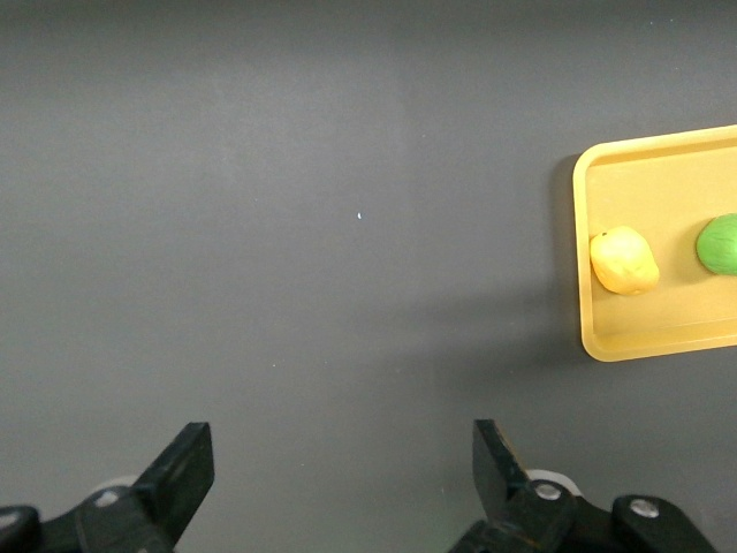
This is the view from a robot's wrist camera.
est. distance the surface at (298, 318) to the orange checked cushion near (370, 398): not in view
tray visible: yes
